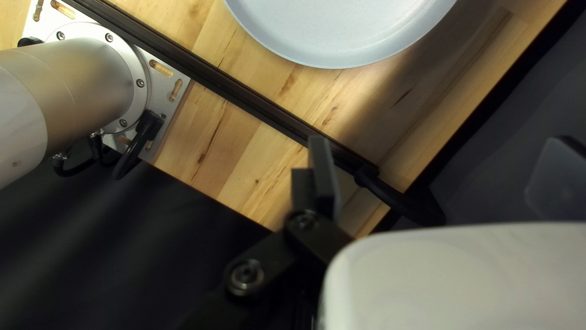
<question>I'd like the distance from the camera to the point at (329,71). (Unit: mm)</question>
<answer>393 mm</answer>
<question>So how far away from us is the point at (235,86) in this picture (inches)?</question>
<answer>15.5 in</answer>
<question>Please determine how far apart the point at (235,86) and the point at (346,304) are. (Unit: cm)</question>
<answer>35.2 cm</answer>
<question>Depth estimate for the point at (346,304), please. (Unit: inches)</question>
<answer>2.6 in</answer>
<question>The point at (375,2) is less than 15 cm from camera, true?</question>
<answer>no</answer>
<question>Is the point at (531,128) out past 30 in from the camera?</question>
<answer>no</answer>
